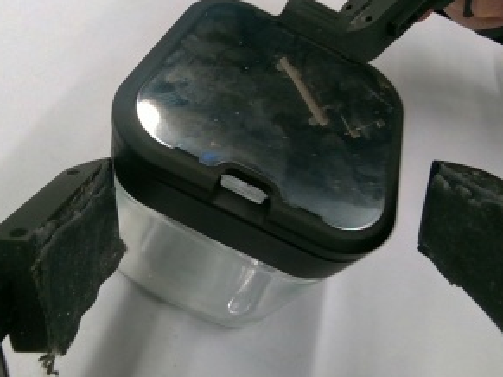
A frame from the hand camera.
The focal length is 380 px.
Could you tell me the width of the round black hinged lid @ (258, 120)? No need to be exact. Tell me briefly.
The round black hinged lid @ (258, 120) has a width of 0.07 m.
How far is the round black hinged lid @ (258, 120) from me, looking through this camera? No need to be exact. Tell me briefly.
The round black hinged lid @ (258, 120) is at a depth of 0.10 m.
